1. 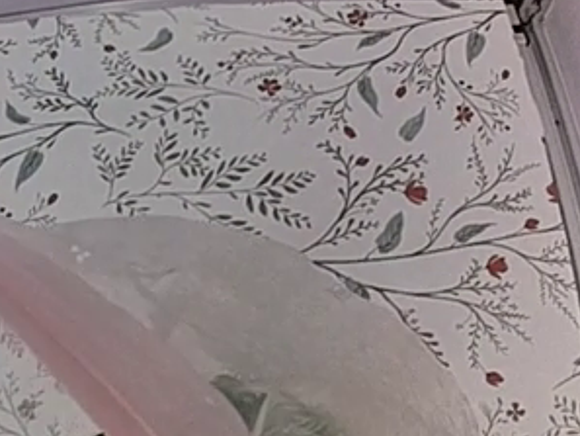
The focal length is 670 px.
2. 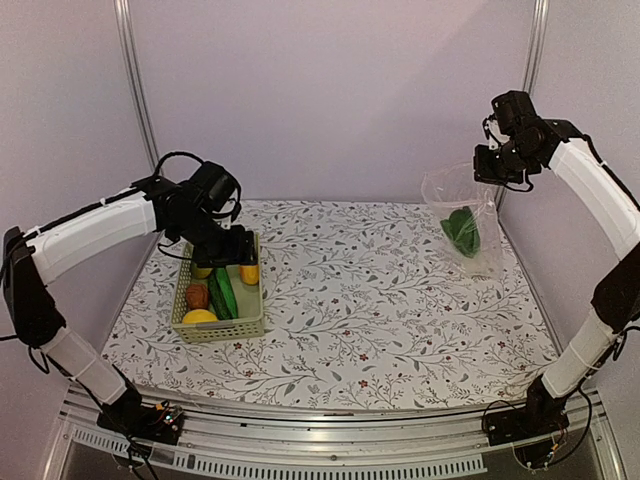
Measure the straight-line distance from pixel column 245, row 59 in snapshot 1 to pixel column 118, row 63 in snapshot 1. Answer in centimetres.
9.4 cm or so.

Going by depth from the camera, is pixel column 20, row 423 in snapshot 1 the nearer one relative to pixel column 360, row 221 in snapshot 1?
Yes.

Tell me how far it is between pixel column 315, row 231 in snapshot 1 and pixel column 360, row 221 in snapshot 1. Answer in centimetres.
3.1 cm or so.

